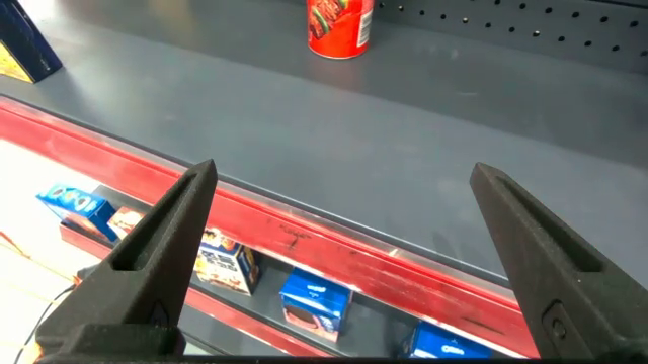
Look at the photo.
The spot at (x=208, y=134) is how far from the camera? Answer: About 0.279 m.
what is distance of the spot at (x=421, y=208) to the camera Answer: About 0.245 m.
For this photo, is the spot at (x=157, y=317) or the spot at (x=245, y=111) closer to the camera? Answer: The spot at (x=157, y=317).
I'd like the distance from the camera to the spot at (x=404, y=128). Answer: About 0.295 m.
